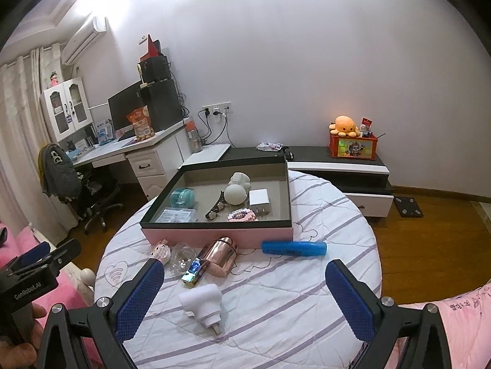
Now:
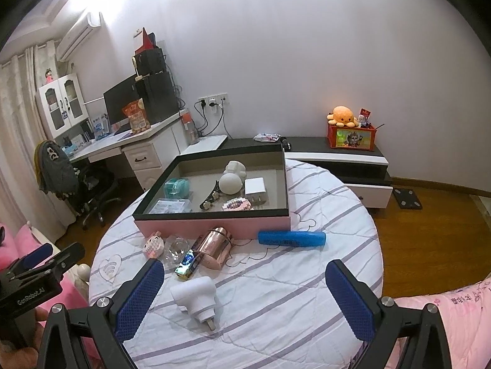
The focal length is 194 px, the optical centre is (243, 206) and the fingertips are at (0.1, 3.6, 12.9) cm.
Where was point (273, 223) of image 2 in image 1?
[276, 233]
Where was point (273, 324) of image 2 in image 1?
[276, 329]
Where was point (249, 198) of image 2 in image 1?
[253, 208]
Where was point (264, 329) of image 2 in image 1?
[268, 333]
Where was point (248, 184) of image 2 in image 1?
[252, 195]
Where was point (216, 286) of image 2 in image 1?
[222, 293]
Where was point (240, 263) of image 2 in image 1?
[244, 271]
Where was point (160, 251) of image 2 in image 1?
[167, 259]
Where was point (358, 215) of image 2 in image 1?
[358, 226]
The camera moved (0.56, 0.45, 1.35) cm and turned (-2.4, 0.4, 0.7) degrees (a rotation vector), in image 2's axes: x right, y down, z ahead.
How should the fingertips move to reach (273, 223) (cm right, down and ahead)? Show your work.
Match in image 1: (276, 233)
Lens distortion: small
Without the rotation = (276, 233) rotated by (2.4, -0.4, -0.7) degrees = (275, 224)
Shift in x = 275 - 273 = 2 px, too small to triangulate
Depth by eye ~ 28.0 cm
Right of the camera = (x - centre x) * depth / focal length = (273 - 243) * 28.0 / 194 = 4.3 cm
Down from the camera = (y - centre y) * depth / focal length = (223 - 206) * 28.0 / 194 = 2.5 cm
From the fingertips = (right, down, depth) - fingertips = (4.3, 2.5, 28.0) - (0.1, 3.6, 12.9) = (4.2, -1.1, 15.1) cm
Would closing now pinch that exact spot? no
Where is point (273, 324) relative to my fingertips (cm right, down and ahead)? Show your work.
Match in image 1: (276, 329)
Lens distortion: too large to triangulate
Depth by eye ~ 19.7 cm
Right of the camera ~ 3.5 cm
Down from the camera ~ 13.9 cm
From the fingertips = (right, down, depth) - fingertips = (3.5, 13.9, 19.7) - (0.1, 3.6, 12.9) = (3.4, 10.3, 6.8) cm
Would closing now pinch that exact spot? no
